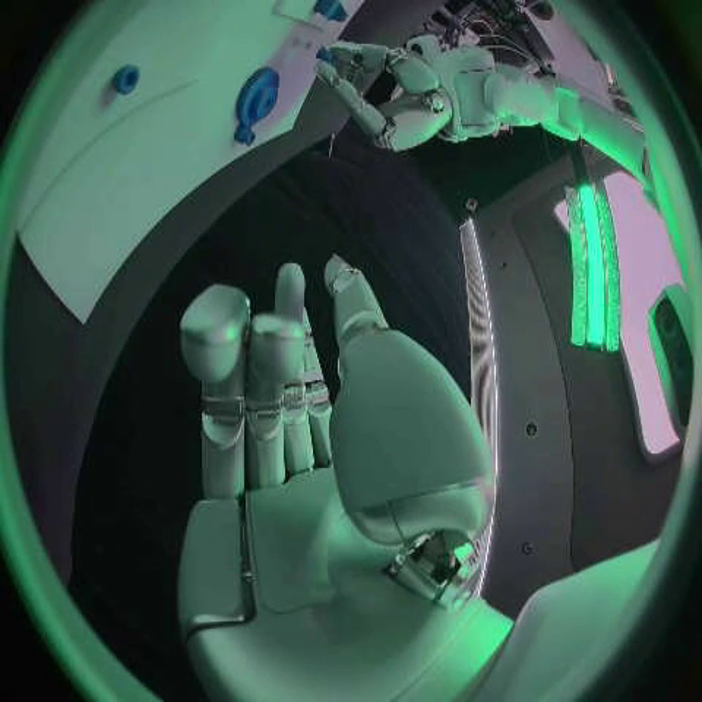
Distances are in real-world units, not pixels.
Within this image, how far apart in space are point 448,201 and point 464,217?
0.311 metres

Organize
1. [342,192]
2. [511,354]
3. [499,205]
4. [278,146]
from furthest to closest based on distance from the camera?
[499,205]
[511,354]
[342,192]
[278,146]

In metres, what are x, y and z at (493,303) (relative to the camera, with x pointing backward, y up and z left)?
(-1.628, 0.369, -1.462)

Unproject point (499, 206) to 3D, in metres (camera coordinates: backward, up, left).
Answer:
(-1.803, 1.450, -1.931)

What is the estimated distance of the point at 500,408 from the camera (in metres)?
1.246

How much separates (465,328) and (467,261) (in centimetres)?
93.2

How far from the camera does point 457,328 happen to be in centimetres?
157.5

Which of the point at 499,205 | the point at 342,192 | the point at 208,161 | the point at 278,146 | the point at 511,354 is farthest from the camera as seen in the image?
the point at 499,205

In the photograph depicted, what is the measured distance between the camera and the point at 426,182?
201.3cm

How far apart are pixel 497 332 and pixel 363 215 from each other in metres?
1.445

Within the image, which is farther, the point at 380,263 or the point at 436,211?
the point at 436,211

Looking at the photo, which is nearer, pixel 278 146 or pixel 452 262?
pixel 278 146

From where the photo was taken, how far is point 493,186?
70.92 inches

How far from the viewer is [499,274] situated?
1.642 m

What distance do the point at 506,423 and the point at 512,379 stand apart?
28.9 cm

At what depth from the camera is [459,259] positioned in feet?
6.852

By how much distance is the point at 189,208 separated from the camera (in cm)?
16.8

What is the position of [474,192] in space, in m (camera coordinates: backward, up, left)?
(-2.006, 1.701, -1.719)

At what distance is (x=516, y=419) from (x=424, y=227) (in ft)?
4.939

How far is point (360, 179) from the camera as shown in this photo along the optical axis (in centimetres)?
114.5

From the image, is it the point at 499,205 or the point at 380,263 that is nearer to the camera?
the point at 380,263

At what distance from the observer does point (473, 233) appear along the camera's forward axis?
216.3 cm

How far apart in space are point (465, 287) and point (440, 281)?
0.721m
